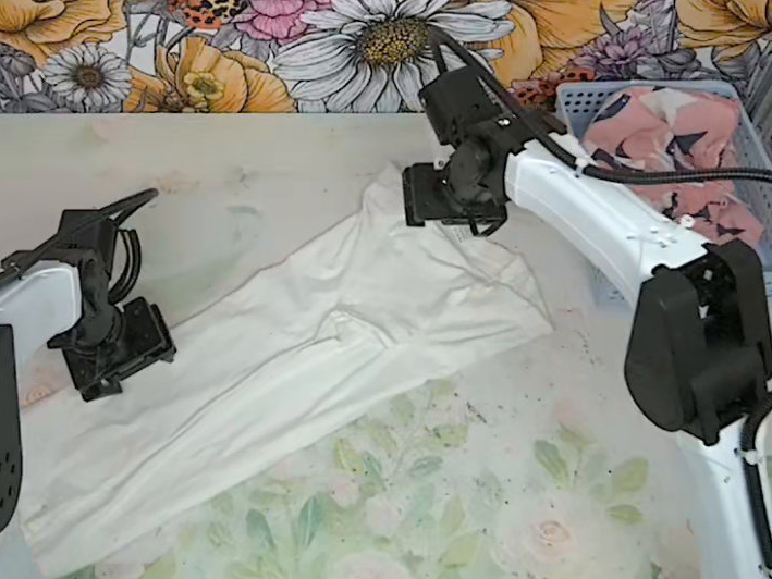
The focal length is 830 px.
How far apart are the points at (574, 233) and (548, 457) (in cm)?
35.1
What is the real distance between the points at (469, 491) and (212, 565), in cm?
27.8
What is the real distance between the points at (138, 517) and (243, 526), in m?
0.109
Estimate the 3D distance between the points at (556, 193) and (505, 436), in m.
0.370
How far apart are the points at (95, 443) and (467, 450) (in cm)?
41.0
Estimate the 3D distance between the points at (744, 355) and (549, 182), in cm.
19.4
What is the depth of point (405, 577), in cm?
83.1
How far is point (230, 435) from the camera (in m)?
0.923
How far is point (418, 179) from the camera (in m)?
0.909
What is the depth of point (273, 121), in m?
1.261
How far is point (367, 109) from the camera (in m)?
1.279
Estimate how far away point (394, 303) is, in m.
1.027
